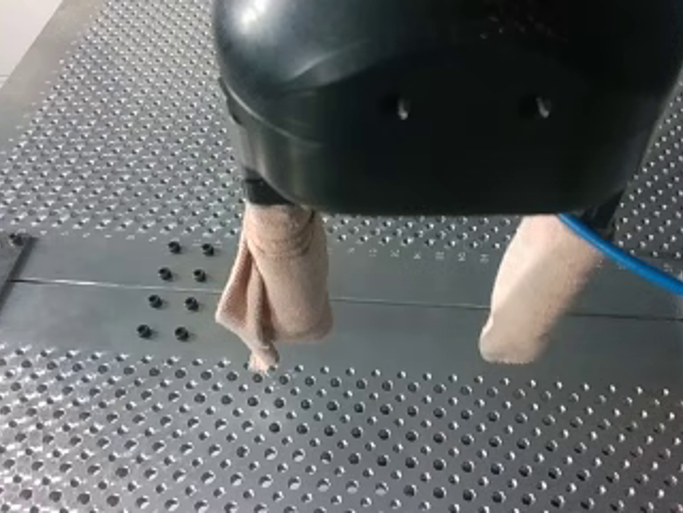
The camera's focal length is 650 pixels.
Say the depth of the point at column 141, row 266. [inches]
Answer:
22.8 in
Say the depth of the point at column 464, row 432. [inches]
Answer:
18.3 in
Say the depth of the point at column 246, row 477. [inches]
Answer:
17.7 in
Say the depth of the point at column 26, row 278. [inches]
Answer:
22.6 in
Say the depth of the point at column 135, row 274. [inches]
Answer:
22.5 in
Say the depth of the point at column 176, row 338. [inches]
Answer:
20.8 in
